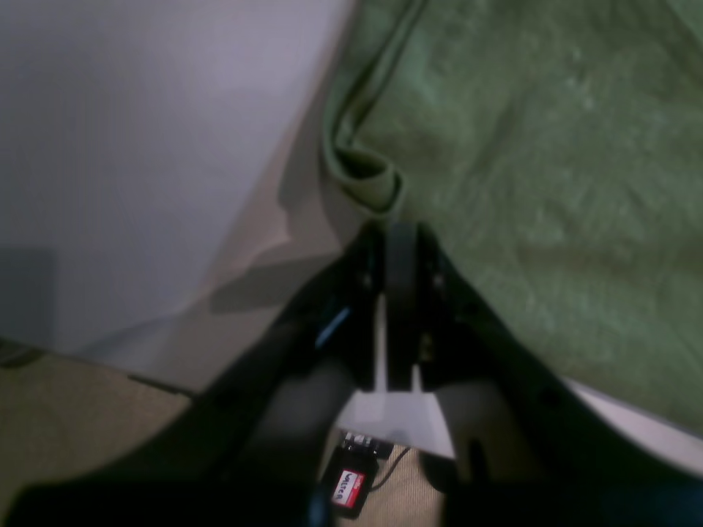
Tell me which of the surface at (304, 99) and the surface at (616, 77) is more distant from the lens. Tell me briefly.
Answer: Farther: the surface at (616, 77)
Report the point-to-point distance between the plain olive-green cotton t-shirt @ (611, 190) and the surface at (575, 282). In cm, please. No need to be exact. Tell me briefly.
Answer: I get 4 centimetres.
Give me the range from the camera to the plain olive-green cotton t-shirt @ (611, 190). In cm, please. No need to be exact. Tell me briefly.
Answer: About 14 centimetres from the camera.
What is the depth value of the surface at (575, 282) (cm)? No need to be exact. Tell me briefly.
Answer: Roughly 15 centimetres from the viewpoint.
